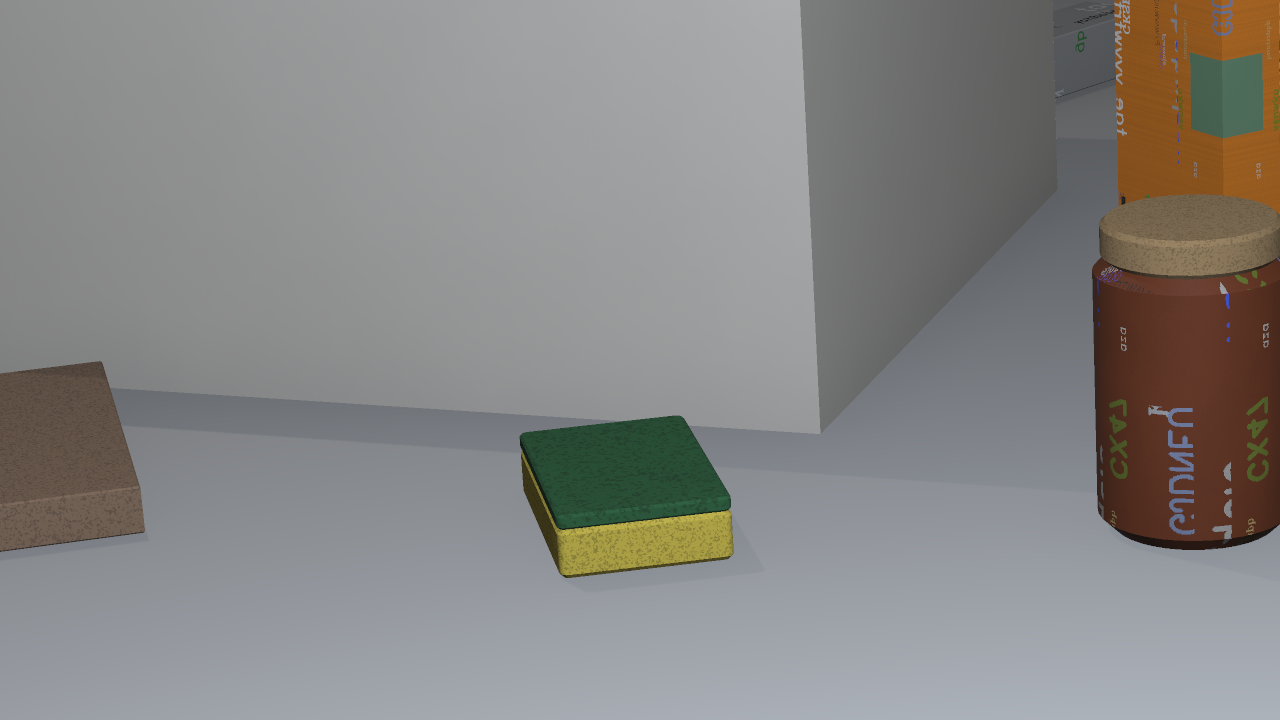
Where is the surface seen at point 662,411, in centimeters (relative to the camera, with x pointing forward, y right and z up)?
(157.1, 1.0, -2.2)

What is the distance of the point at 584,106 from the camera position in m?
1.540

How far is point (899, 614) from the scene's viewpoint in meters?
1.346

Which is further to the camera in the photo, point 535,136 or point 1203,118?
point 535,136

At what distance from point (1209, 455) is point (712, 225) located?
26.4 centimetres

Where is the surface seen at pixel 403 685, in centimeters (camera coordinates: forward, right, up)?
(130.9, -8.6, -11.8)

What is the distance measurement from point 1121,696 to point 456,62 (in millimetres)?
456

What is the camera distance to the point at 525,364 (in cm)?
158.9

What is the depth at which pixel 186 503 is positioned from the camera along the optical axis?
1511 millimetres

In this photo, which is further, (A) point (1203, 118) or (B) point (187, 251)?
(B) point (187, 251)

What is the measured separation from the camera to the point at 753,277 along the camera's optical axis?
1536 millimetres

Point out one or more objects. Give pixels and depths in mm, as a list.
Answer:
- jar [1188,370]: 1362 mm

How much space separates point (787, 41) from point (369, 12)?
190 mm

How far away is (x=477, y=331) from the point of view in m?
1.592

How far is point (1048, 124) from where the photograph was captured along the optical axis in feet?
6.156

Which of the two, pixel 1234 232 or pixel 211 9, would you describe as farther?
pixel 211 9

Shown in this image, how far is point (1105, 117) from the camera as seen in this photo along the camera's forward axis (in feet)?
6.696

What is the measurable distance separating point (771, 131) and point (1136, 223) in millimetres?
195
